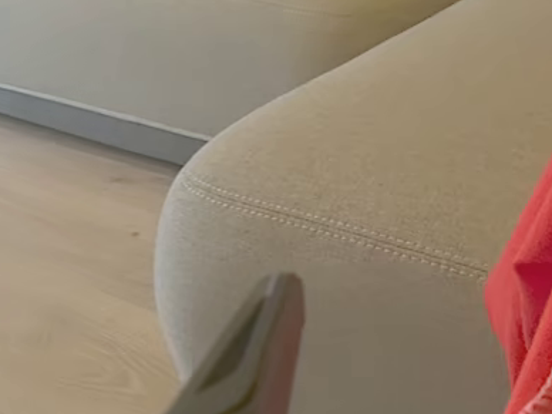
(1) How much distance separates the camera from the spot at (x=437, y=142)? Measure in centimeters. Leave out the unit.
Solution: 50.0
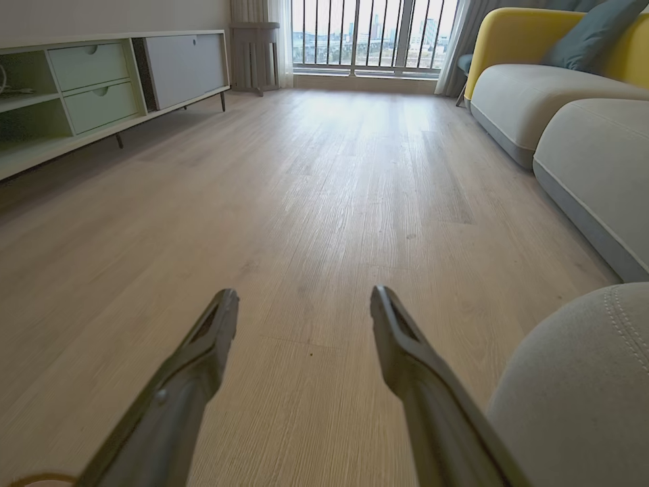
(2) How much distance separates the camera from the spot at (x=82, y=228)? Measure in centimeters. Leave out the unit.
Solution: 101.1
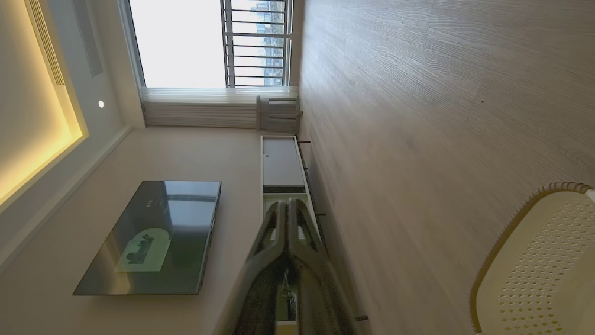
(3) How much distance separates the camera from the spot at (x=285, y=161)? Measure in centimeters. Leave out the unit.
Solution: 244.2
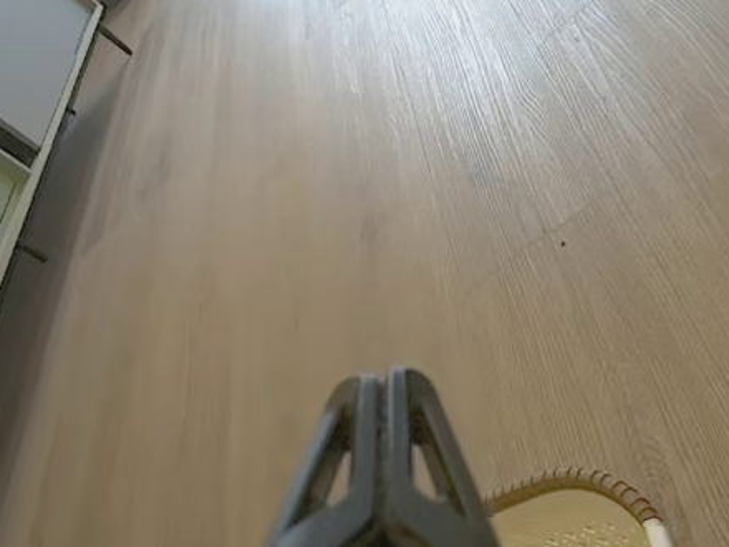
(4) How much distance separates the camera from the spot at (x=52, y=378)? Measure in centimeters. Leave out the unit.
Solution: 161.5
